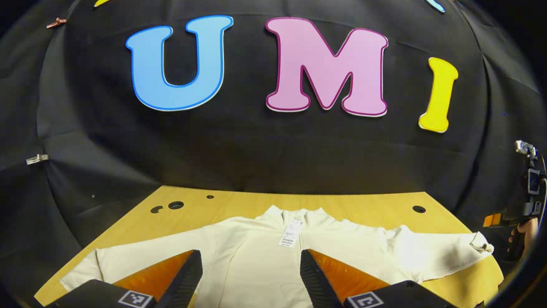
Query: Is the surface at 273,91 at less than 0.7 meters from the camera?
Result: Yes.
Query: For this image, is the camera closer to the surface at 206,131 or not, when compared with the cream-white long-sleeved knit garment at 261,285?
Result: No.
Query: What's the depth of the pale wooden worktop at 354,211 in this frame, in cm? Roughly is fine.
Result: 57 centimeters.
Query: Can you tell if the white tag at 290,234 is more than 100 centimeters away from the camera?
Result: No.
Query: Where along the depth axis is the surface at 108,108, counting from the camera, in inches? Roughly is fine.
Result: 19 inches.
